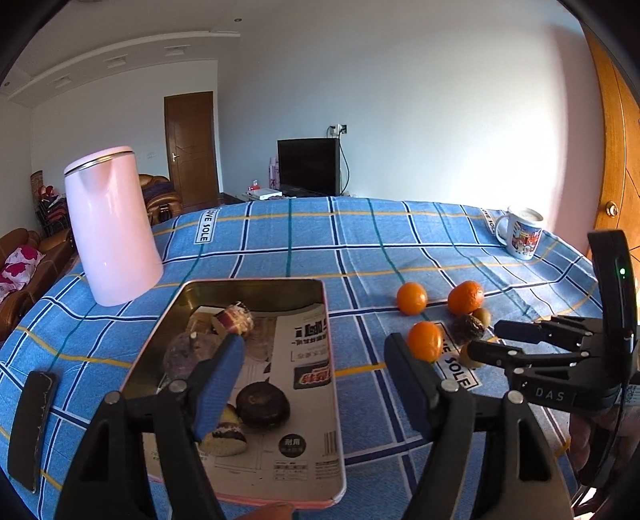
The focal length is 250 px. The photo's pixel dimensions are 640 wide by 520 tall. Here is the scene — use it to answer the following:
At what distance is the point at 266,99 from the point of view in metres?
2.18

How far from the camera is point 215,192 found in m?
4.07

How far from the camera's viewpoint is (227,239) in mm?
403

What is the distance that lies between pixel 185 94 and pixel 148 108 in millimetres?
688

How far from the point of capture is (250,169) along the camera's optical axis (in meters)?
2.98

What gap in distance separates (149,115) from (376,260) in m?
4.33

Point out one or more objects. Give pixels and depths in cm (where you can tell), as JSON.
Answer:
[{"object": "tall pink kettle", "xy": [109, 223], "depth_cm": 23.3}, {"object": "black phone", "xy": [29, 428]}]

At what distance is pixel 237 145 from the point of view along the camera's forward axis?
10.124ft

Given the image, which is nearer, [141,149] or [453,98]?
[453,98]

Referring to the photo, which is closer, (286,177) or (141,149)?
(286,177)

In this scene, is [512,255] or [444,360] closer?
[444,360]

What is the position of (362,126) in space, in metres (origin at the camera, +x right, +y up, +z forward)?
(0.336, 1.008, 1.435)

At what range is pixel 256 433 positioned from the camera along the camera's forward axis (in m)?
0.15

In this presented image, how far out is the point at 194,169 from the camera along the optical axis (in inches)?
142.47

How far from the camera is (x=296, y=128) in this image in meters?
1.98

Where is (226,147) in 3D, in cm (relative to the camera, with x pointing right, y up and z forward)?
(-141.4, 205.7, 342.7)

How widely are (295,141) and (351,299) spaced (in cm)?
185.7

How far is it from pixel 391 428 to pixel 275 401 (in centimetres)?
8.6
